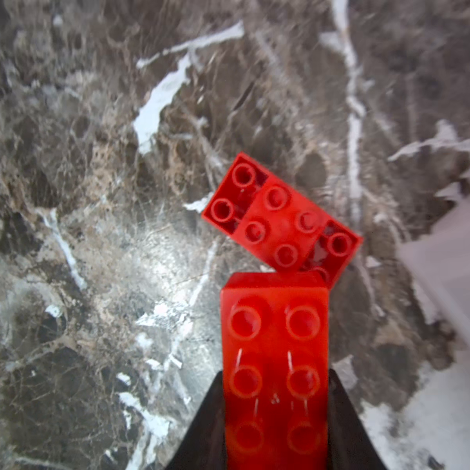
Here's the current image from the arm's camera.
Question: What's the approach-axis offset to the red bin at [468, 259] from the fingertips in mm?
Answer: 12

Question: What translation, sideways and vertical only, points the jaws at the red bin at [468, 259] in mm? Count right and down as positive.
Answer: 64, -42

Question: Tell me the up/down offset of the long red lego at [275, 358] relative to the end effector's line of sight in the wrist image. [mm] Count down as positive.
Answer: -25

Question: How far off is the long red lego at [275, 358] from whoever took this picture in mm?
Answer: 75

